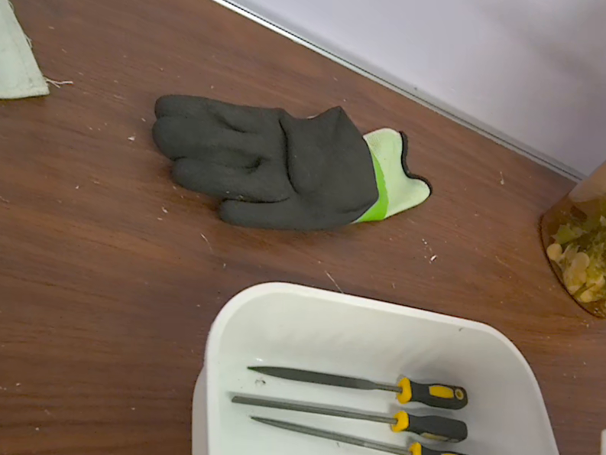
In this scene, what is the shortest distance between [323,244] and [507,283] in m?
0.218

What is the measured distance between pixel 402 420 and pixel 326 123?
0.237 meters

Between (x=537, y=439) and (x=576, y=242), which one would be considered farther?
(x=576, y=242)

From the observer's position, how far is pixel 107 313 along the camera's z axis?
300mm

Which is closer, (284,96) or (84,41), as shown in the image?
(84,41)

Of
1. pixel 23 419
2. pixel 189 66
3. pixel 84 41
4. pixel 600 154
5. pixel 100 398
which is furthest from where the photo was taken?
pixel 600 154

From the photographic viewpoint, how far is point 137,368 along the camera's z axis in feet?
0.950

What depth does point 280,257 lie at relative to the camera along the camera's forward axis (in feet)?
1.248

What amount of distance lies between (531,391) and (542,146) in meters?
0.438

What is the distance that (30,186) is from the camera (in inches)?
12.73

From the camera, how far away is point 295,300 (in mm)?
287

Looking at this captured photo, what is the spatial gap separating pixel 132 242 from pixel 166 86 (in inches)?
5.31

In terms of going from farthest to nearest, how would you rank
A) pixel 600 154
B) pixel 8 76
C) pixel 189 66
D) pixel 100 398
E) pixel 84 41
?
pixel 600 154
pixel 189 66
pixel 84 41
pixel 8 76
pixel 100 398

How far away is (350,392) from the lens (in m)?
0.339

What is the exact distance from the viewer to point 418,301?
16.83 inches

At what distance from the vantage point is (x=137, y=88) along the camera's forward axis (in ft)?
1.328

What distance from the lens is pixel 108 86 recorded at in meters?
0.392

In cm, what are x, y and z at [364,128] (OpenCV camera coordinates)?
(6.1, -8.3, 51.9)

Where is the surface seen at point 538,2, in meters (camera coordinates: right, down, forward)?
(0.242, -0.206, 0.556)

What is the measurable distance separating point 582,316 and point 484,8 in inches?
12.64

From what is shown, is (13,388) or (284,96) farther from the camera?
(284,96)

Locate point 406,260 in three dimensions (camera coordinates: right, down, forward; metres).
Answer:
(0.092, 0.030, 0.449)

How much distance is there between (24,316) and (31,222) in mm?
55
